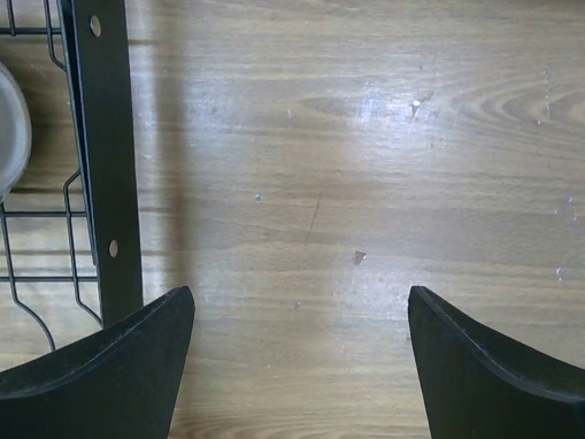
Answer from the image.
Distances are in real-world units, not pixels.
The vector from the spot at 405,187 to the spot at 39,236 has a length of 213 mm.
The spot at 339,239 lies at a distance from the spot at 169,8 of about 152 mm.
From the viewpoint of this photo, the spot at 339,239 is 258 mm away.
